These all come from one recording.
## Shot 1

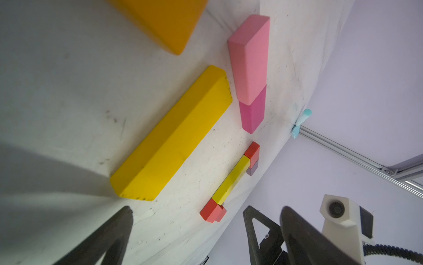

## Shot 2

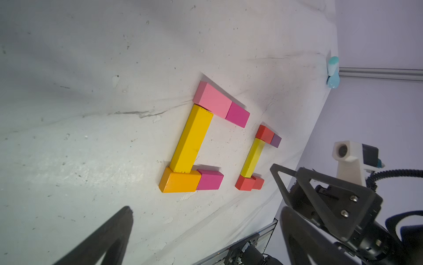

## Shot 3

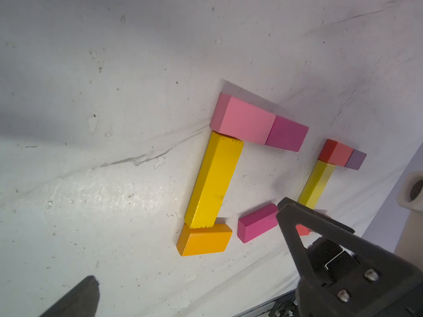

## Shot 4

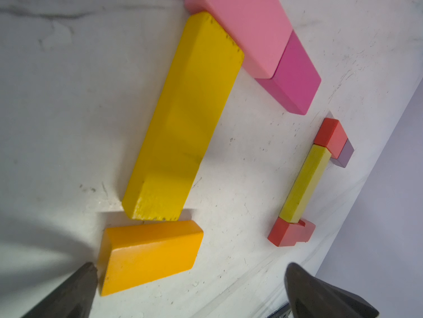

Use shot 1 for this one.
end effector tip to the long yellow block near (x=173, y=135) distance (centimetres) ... 5.3
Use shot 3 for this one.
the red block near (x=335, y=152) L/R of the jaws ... right
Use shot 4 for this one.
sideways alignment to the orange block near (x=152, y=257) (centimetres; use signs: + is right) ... -2.2
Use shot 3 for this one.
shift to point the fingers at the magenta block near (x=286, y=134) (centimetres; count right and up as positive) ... (9.1, 2.8)
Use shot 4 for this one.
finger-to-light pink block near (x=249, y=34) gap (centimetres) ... 11.3
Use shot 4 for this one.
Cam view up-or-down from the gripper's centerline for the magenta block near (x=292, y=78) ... up
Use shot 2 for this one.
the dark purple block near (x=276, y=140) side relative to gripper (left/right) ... right
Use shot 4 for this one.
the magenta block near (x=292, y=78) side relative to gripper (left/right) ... right
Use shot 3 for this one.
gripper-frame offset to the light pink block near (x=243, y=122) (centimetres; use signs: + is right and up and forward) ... (3.8, 4.7, 11.1)
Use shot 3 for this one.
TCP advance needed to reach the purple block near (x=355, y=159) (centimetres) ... 23.6
